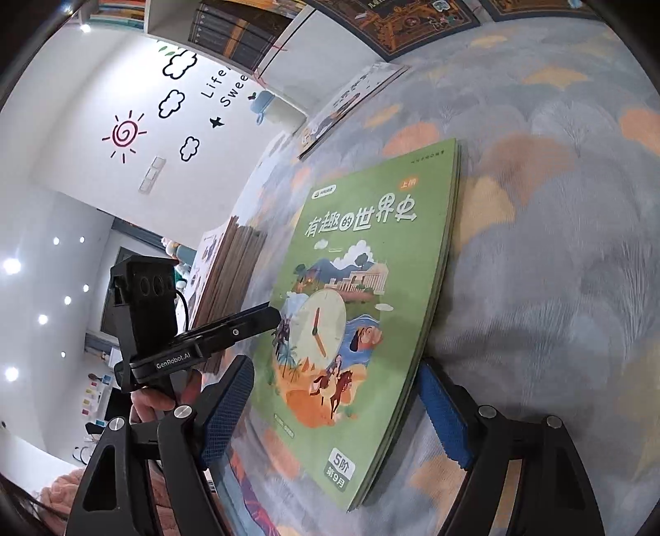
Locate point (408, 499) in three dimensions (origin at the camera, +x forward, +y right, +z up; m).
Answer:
(0.085, 0.035, -0.097)

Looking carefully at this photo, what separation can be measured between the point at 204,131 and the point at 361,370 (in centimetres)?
183.7

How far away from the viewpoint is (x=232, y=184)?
4.902 ft

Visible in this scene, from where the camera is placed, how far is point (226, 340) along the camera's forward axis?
0.18m

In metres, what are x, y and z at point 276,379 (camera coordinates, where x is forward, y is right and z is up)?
(0.191, -0.045, -0.070)

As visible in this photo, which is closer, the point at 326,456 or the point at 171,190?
the point at 326,456

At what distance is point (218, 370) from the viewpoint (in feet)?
1.07

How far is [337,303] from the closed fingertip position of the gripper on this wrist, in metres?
0.04

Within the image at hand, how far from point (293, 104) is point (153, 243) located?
4.49m

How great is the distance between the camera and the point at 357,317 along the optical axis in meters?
0.14

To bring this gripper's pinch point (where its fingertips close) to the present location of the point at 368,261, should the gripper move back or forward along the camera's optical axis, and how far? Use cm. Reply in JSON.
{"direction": "forward", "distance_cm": 2.4}

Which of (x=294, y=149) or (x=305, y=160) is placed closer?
(x=305, y=160)

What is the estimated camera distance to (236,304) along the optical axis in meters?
0.34

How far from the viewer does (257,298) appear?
0.29 metres

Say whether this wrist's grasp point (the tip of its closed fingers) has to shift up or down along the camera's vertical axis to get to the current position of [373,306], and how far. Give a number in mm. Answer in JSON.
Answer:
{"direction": "up", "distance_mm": 29}

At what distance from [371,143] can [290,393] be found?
23.6cm

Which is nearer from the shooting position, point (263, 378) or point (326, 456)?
point (326, 456)

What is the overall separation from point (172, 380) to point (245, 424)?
8.5 cm

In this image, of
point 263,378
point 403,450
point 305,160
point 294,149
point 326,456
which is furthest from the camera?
point 294,149

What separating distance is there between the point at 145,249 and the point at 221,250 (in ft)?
15.47

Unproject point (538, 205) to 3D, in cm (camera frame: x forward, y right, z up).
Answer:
(8.4, 9.6, 4.0)

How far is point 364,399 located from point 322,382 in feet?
0.12

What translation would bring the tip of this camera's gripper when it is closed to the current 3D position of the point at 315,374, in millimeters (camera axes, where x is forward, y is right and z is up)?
(26, -12, -16)

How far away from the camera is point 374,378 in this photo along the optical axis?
12.0 centimetres

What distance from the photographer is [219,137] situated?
1.36 meters

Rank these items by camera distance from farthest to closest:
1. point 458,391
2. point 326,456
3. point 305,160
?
point 305,160
point 326,456
point 458,391

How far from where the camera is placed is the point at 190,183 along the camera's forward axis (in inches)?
52.83
